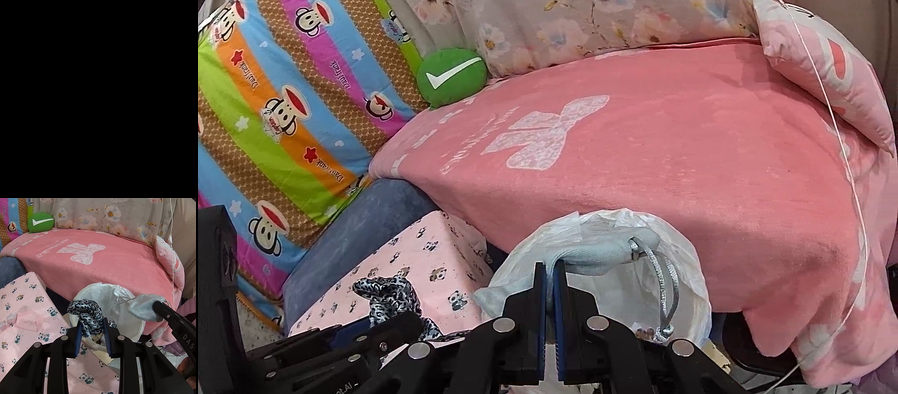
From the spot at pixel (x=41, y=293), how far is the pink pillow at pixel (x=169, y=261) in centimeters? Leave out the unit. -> 71.6
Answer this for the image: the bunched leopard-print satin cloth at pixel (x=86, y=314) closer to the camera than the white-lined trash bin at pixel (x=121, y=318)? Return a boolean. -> true
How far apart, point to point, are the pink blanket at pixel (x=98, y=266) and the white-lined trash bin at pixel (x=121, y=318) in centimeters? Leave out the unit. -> 25.3
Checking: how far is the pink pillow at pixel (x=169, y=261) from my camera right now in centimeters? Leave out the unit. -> 43.0
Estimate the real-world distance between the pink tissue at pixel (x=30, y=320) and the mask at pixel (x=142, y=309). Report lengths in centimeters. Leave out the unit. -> 30.5
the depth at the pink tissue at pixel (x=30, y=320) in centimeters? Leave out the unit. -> 23.2
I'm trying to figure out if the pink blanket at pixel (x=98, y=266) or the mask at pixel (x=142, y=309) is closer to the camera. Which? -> mask
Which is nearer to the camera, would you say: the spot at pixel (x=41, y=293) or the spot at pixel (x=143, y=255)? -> spot at pixel (x=41, y=293)
